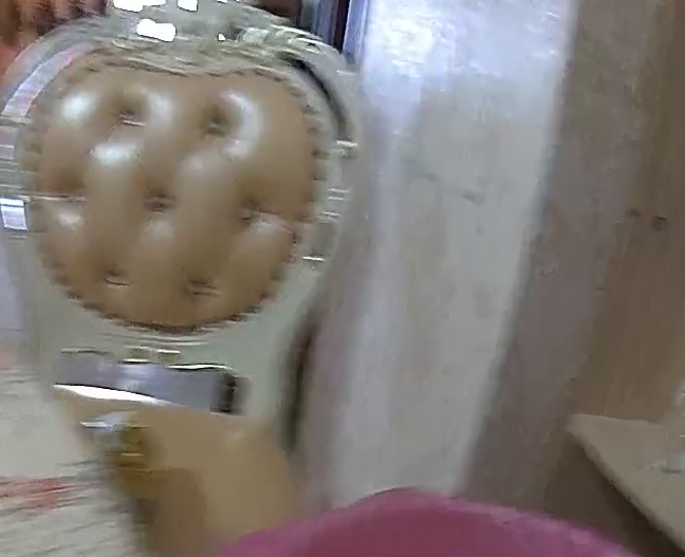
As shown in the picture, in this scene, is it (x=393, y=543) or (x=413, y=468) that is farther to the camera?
(x=413, y=468)

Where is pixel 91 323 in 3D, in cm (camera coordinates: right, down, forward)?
(-37.0, 5.8, 91.6)

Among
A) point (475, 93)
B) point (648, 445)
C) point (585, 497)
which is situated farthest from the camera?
point (475, 93)

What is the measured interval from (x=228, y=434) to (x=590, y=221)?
2.023ft

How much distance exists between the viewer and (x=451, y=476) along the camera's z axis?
466 millimetres

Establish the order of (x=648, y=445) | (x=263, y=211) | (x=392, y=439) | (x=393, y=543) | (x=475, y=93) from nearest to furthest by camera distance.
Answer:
(x=393, y=543), (x=648, y=445), (x=475, y=93), (x=392, y=439), (x=263, y=211)

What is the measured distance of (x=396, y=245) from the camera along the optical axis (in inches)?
30.57

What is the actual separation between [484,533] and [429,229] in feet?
1.245

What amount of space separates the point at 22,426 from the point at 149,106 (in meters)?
0.635

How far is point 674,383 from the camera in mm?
400

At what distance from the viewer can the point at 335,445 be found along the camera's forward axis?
3.288 feet

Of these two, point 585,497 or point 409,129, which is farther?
point 409,129

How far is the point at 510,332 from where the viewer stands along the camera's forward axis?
413 mm

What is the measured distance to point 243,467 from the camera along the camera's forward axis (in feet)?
2.627

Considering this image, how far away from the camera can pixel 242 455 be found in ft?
2.706

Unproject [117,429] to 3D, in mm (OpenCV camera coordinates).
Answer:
(-217, 142, 591)

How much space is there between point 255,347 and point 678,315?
2.113ft

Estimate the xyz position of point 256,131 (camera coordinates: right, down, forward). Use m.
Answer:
(-0.112, -0.204, 0.873)

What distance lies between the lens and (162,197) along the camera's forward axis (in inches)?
34.04

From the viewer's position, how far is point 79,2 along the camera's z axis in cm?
471.3

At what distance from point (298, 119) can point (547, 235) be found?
0.552m

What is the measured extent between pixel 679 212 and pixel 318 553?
0.299 meters

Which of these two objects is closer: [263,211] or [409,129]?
[409,129]
